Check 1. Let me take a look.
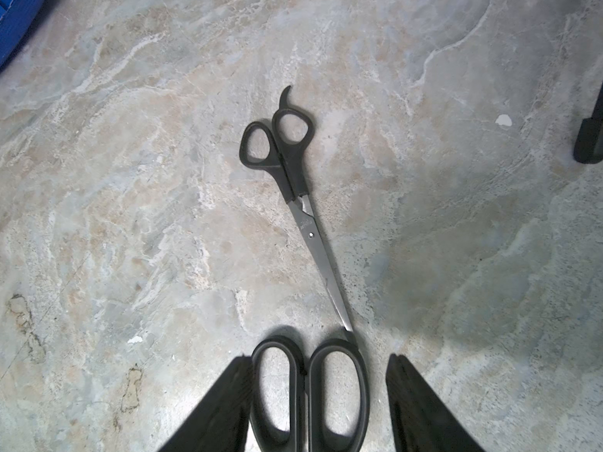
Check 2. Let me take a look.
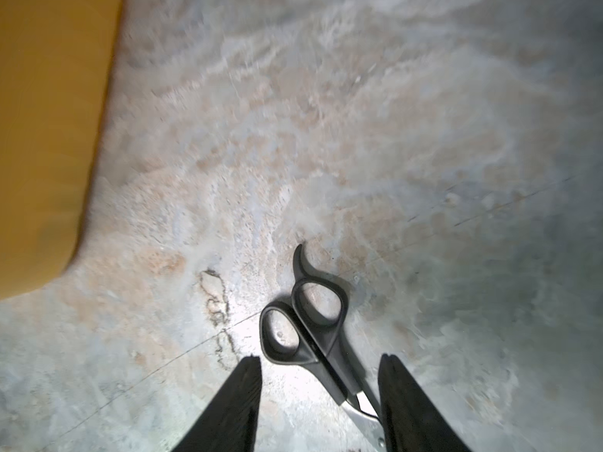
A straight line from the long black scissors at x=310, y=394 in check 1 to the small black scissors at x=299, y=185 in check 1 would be 11.5 centimetres long.
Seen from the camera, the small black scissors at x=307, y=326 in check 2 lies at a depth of 14.0 centimetres.
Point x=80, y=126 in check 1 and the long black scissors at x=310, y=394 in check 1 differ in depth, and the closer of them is the long black scissors at x=310, y=394 in check 1.
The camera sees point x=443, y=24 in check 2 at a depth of 12.1 centimetres.
